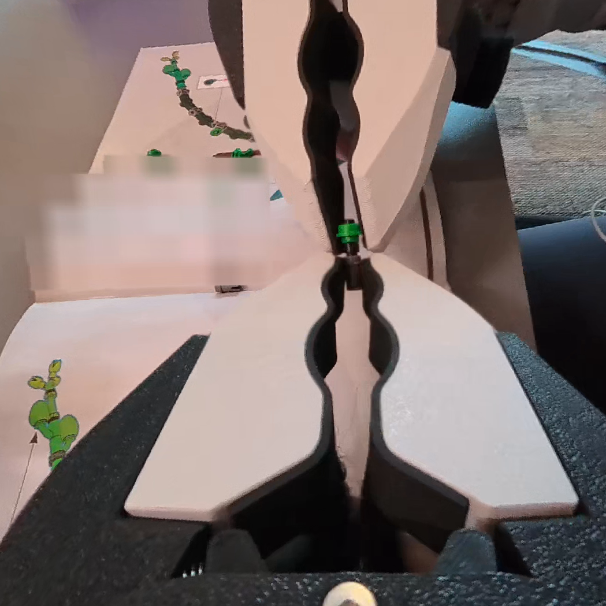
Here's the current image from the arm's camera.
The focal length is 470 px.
* **3D distance between the spot at pixel (410, 273) and the spot at pixel (357, 173):** 3.1 cm
* **spatial distance the spot at pixel (449, 241) to the short dark peg at pixel (352, 272):** 8.3 cm
* **the spot at pixel (449, 241) distance to camera:** 19.3 cm
* **distance from camera to the short dark peg at pixel (352, 272):** 12.8 cm
